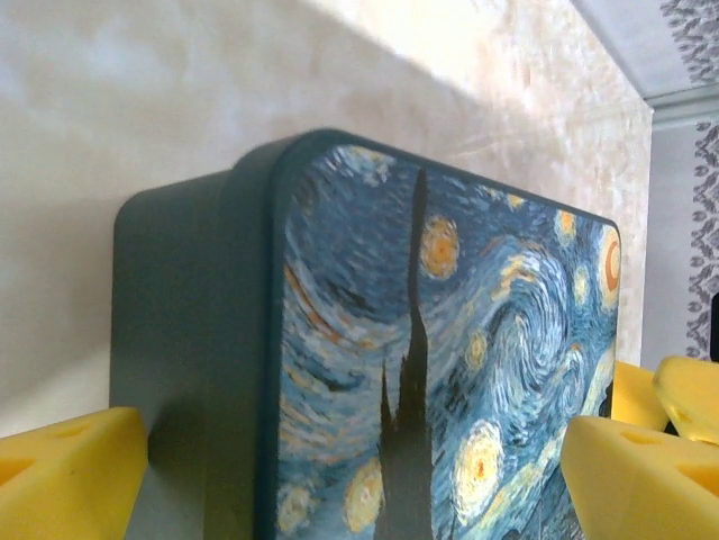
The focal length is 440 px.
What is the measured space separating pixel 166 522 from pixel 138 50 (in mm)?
117

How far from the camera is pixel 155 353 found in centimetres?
9.6

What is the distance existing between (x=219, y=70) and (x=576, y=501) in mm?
147

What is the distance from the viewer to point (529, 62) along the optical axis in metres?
0.29

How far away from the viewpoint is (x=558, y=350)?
13.7cm

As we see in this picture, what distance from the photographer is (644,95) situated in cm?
58.3

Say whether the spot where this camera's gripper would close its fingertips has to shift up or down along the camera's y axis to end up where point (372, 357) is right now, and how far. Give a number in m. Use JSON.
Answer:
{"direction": "up", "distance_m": 0.019}

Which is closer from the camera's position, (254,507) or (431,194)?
(254,507)

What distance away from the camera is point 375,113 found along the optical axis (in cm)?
18.6

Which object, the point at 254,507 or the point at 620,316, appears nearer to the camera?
the point at 254,507

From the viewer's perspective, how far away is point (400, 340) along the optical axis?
0.281ft

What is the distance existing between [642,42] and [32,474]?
1.978 feet

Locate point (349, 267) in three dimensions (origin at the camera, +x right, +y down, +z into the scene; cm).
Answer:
(0.0, -0.1, 7.6)

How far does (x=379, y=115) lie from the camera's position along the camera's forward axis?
187mm

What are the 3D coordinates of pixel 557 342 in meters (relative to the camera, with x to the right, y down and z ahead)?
(0.064, 0.021, 0.136)

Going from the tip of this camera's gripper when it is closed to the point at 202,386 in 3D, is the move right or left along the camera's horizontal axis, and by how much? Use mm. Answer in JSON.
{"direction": "left", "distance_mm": 28}

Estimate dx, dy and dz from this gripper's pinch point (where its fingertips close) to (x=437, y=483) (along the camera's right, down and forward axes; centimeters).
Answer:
(1.8, 1.2, 0.2)

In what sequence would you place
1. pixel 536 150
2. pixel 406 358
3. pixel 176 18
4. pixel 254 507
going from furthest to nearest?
pixel 536 150
pixel 176 18
pixel 406 358
pixel 254 507

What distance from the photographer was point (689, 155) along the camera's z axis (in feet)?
1.93

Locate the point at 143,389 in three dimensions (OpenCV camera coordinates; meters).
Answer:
(-0.047, 0.026, 0.100)

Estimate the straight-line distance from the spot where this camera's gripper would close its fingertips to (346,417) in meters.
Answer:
0.02

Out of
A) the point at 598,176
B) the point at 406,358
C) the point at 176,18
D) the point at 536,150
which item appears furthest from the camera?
the point at 598,176

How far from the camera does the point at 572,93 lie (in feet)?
1.14

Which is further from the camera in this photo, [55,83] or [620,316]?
[620,316]

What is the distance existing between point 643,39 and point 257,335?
0.57 meters

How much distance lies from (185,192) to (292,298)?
1.58 inches

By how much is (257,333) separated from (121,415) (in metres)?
0.04
